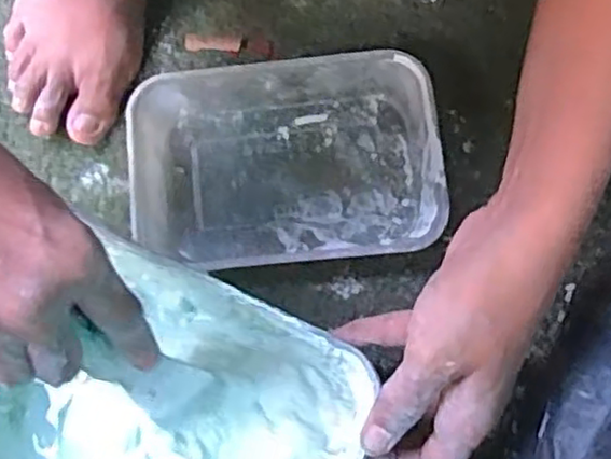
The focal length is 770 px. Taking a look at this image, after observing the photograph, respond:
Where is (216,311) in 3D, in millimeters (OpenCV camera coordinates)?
(-49, 45, 417)

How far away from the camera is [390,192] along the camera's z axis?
457 millimetres

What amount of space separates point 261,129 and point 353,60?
0.07 metres

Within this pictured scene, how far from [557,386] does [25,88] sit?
1.142 ft

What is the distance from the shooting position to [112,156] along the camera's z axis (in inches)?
18.54

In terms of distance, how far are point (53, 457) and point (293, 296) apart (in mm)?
156

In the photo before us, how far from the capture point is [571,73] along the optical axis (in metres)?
0.29

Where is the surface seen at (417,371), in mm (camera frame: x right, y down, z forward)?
(45, 57, 305)

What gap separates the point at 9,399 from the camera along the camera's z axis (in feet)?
1.33

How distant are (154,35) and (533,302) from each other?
1.021 ft

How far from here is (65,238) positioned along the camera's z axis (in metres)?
0.26

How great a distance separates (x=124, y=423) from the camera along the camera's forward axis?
39.1 centimetres

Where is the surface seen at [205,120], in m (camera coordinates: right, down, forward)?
(-0.061, -0.067, 0.467)

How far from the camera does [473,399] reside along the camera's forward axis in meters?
0.31

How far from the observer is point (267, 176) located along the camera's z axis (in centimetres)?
46.1

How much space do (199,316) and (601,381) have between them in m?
0.21

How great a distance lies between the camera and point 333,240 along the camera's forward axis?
45.1 centimetres
